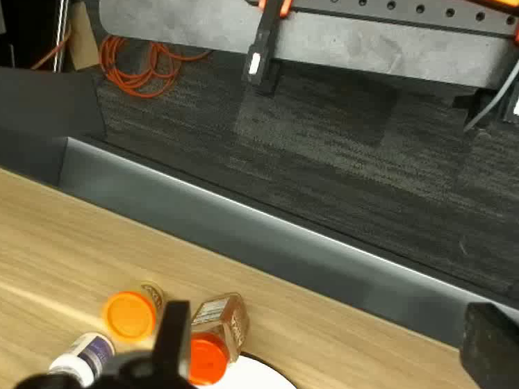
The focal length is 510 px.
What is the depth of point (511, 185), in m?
1.44
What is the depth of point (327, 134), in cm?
149.6
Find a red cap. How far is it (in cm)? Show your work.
Pixel: (210, 356)
Opposite edges: (208, 384), (210, 334)
Size in the image = sqrt((210 - 208)^2 + (384 - 334)^2) = 50 px
Real size ≈ 4.1 cm
Depth = focal length * real size / size in the image = 510 * 4.1 / 50 = 41.8 cm
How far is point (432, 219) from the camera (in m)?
1.51
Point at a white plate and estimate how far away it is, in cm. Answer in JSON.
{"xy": [253, 383], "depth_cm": 52.0}
